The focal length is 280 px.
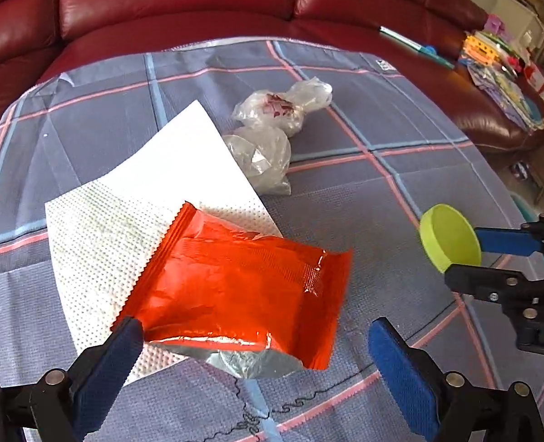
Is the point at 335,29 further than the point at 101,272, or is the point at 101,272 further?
the point at 335,29

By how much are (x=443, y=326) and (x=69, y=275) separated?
0.247 m

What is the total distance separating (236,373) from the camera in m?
0.109

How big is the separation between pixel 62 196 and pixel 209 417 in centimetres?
17.2

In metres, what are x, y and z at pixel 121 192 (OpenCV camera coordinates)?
(-0.100, -0.021, 0.167)

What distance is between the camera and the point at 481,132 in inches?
25.61

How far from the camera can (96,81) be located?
0.796 ft

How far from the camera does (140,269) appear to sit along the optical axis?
14.1 cm

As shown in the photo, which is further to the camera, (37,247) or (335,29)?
(335,29)

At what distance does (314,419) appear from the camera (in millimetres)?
117

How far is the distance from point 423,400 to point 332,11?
1.067m

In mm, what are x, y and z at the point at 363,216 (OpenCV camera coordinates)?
(68, -4, 199)

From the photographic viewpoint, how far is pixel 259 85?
0.902 ft

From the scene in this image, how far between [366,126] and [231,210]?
187 millimetres

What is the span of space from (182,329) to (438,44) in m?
1.570

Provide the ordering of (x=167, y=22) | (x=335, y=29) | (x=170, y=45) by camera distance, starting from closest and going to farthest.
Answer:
(x=170, y=45) → (x=167, y=22) → (x=335, y=29)

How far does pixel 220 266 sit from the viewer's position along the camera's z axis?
123mm

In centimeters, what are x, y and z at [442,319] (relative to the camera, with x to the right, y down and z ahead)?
(12.5, 6.7, 16.5)

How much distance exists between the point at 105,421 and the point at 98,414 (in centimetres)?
6.3

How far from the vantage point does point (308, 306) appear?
113mm

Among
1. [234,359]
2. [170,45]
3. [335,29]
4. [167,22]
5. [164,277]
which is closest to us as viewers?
[234,359]

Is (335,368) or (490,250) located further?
(490,250)

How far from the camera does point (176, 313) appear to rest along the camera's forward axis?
11.5 cm
